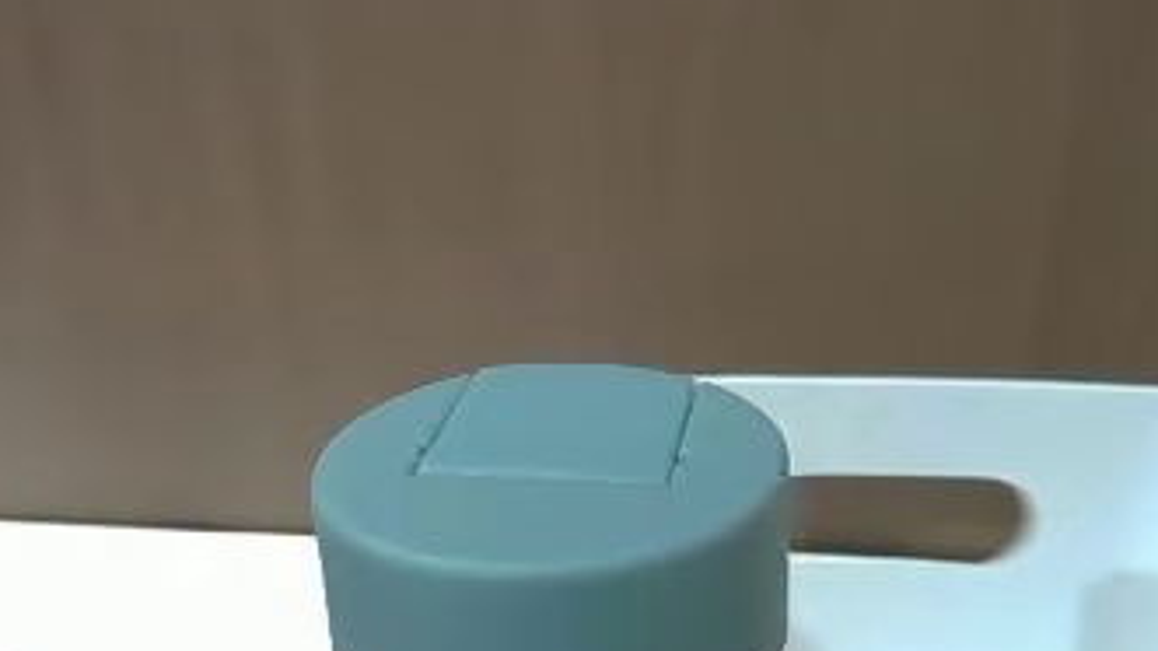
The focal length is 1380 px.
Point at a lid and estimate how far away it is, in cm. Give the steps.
Pixel: (547, 540)
Edges: (323, 561), (785, 561)
Apparent size = 785 - 323 = 462 px
Physical size: about 4.2 cm
Depth = focal length * physical size / apparent size = 1380 * 4.2 / 462 = 12.5 cm
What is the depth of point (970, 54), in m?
0.408
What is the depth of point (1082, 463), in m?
0.378
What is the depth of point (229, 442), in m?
0.504
